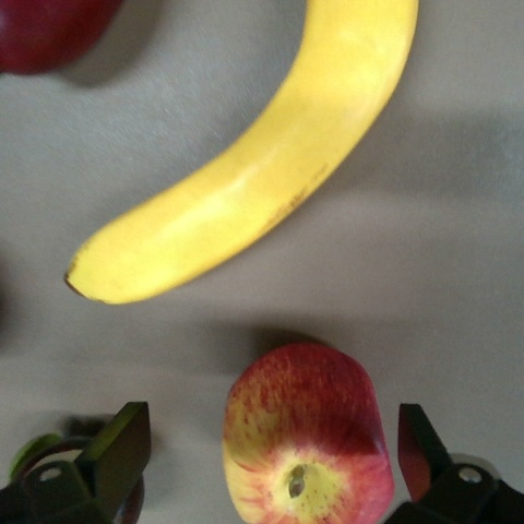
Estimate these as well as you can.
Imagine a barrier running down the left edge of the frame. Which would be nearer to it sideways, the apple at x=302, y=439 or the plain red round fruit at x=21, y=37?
the plain red round fruit
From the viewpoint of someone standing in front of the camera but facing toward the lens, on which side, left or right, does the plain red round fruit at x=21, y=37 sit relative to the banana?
right
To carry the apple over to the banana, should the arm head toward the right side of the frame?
no
